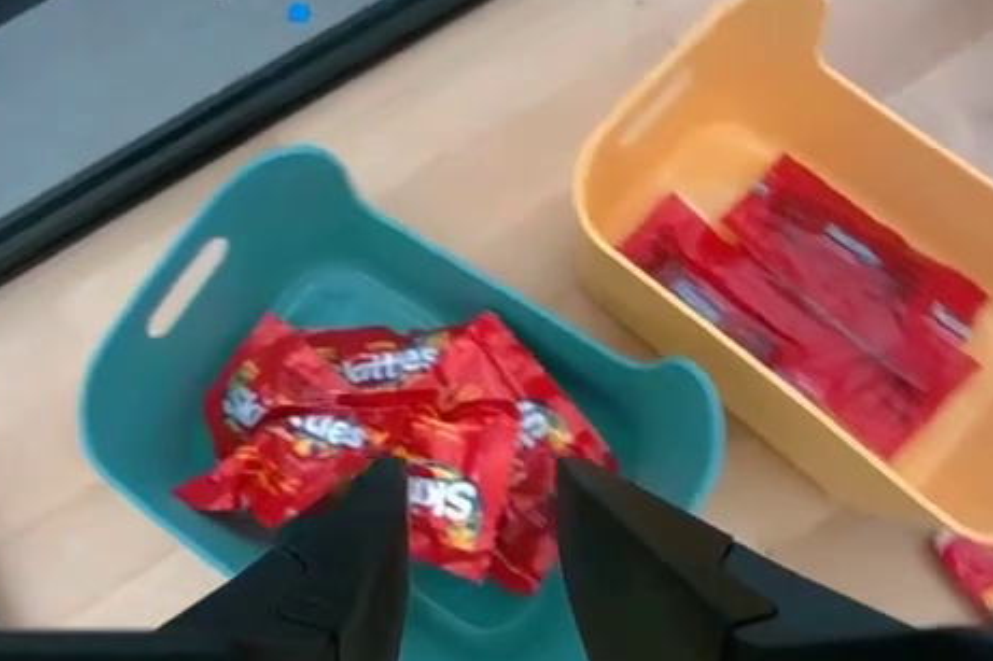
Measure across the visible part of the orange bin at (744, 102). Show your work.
True size ≈ 13.7 cm
Opposite edges: (751, 426), (977, 172)
Apparent size = √((977 - 751)² + (426 - 172)²) = 340 px
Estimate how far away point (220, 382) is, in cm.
31.3
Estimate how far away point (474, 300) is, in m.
0.295
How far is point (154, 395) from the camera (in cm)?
27.8
